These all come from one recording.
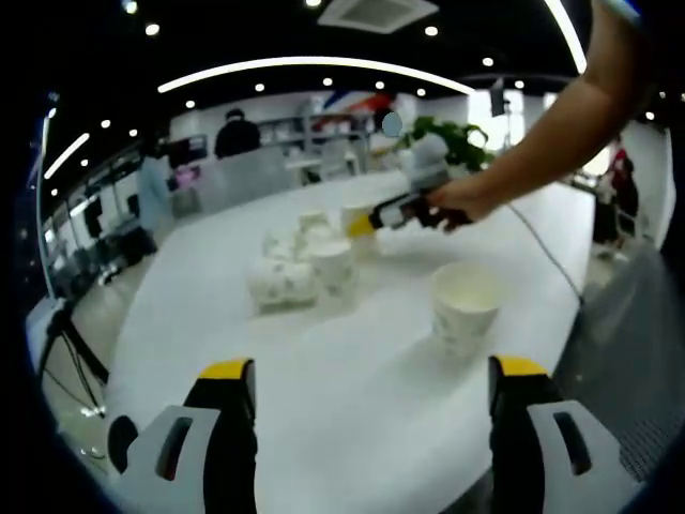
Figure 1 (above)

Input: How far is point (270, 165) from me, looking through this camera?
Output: 102.6 cm
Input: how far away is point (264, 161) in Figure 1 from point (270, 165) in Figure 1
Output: 3.8 cm
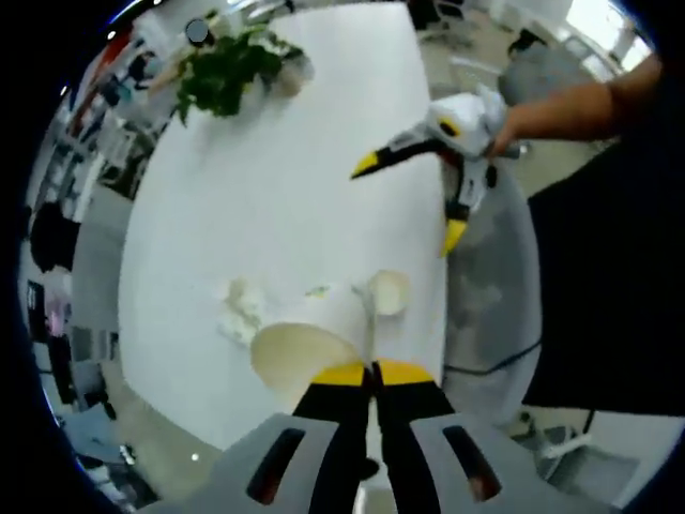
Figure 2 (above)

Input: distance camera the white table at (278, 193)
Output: 49.4 cm
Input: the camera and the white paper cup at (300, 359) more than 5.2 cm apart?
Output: yes
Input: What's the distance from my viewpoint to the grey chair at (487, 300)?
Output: 36.0 cm
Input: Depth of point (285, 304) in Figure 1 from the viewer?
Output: 31.5 cm
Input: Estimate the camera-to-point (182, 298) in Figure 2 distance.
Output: 47.2 cm
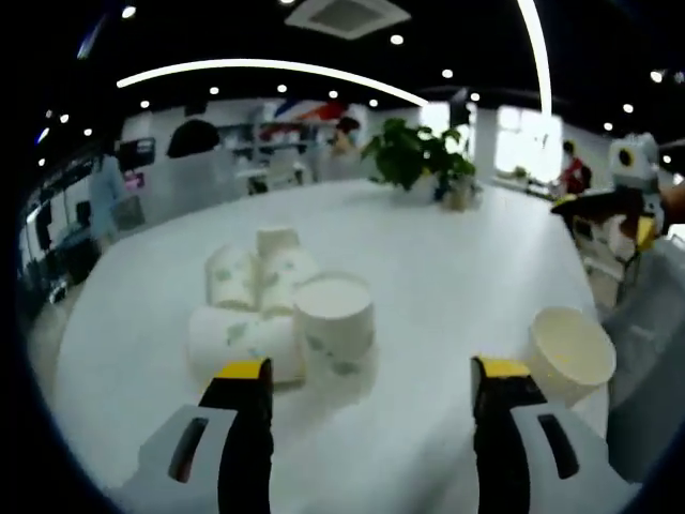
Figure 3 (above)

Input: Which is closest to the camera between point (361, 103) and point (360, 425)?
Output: point (360, 425)
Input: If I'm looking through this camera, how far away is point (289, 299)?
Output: 18.9 cm
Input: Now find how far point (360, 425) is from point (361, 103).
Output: 696.7 cm
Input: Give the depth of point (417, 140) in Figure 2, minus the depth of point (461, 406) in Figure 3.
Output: 11.3 cm
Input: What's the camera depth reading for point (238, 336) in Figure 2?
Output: 38.4 cm
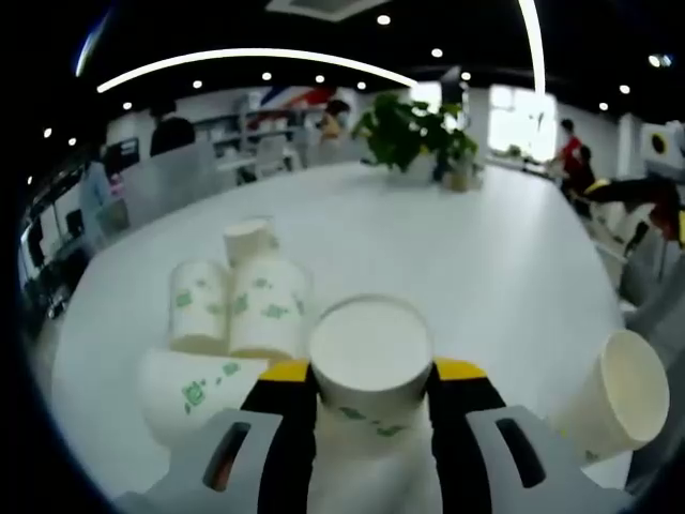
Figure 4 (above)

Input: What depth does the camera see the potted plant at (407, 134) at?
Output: 55.1 cm
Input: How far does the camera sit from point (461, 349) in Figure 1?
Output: 19.3 cm
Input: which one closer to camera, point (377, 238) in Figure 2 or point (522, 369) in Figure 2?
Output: point (522, 369) in Figure 2
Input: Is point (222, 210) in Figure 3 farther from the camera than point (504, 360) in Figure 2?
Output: yes
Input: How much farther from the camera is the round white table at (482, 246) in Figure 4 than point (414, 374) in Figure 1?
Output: 13.1 cm
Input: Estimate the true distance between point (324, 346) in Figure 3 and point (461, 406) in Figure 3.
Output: 12.3 cm
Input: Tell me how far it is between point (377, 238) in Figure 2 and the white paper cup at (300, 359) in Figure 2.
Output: 37.6 cm
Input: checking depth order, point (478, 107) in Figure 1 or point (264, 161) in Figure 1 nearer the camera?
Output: point (264, 161) in Figure 1
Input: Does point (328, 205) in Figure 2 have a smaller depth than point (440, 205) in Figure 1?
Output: no
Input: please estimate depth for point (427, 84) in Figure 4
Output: 416.1 cm
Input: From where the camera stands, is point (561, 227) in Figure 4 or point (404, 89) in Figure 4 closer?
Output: point (561, 227) in Figure 4
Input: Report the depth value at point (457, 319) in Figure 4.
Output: 20.7 cm
